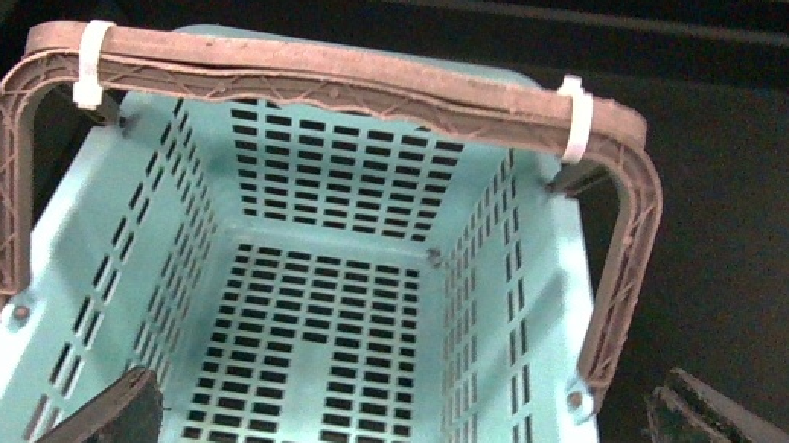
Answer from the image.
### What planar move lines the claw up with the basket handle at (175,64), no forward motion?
0.072 m left and 0.019 m up.

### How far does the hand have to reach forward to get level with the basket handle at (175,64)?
0.152 m.

